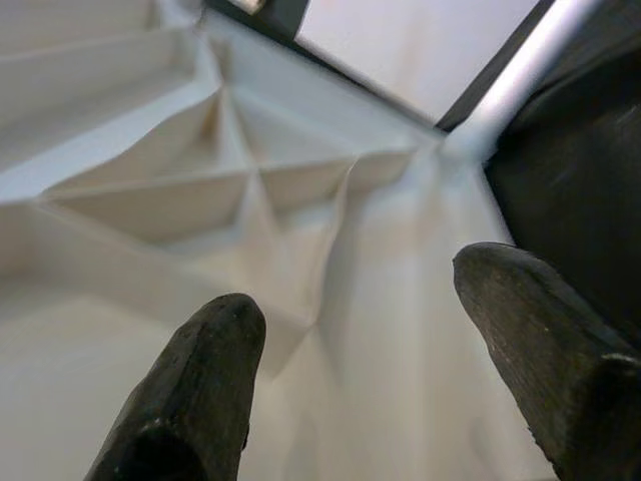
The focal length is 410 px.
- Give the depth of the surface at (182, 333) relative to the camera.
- Close to 0.074 meters.
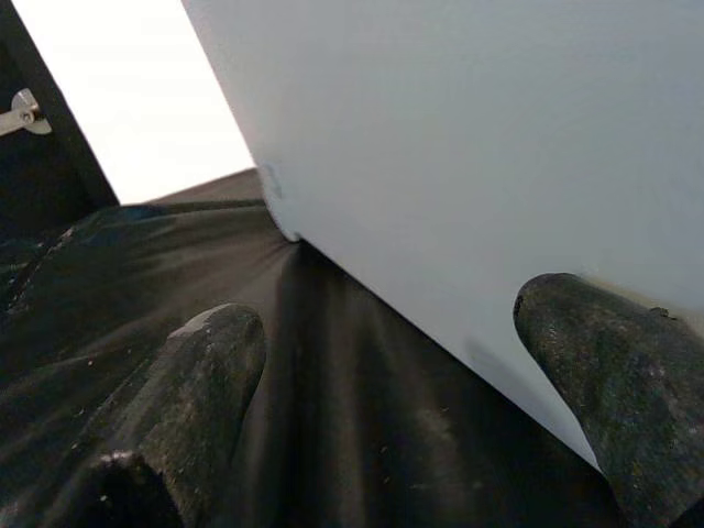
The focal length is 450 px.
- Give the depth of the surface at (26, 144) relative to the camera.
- Close to 0.660 meters.
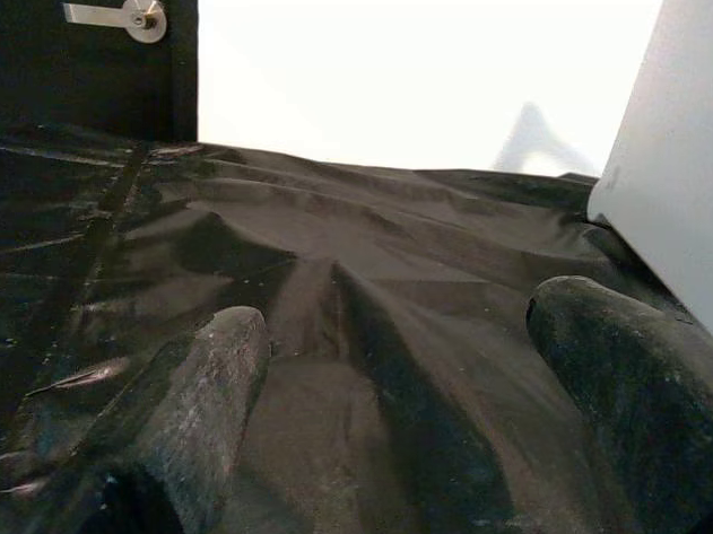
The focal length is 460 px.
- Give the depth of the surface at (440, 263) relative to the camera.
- Close to 0.318 meters.
